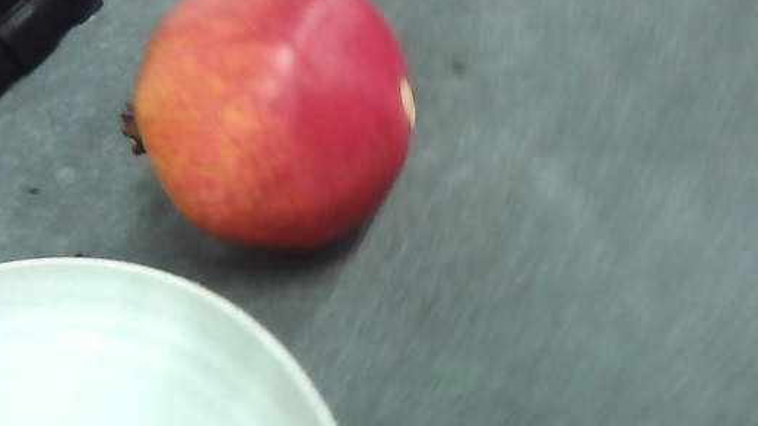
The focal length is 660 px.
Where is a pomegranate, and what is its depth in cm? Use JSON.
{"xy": [269, 115], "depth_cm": 16.8}
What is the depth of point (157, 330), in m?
0.200
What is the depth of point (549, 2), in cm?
26.4
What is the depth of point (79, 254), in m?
0.242
